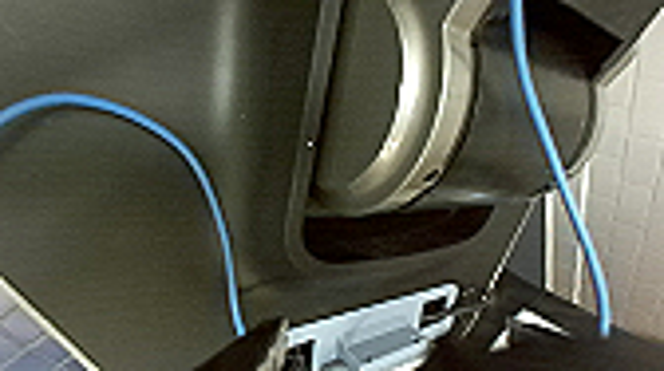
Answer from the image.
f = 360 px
The point at <140, 258> has a depth from the camera of 17.2 cm.
The front-to-back separation from the point at <266, 238> back to the point at <511, 282> is 62.5 cm.
The distance from the camera to the point at <17, 17> is 13.1 cm.
The point at <476, 282> appears at a camera distance of 37.0 cm.
Between the point at <662, 132> and the point at <298, 286>, the one more in the foreground is the point at <298, 286>.
The vector from the point at <17, 17> to the point at <140, 258> has a length of 10.8 cm.
The distance from the point at <662, 132> to the point at <298, 286> is 102.6 cm.
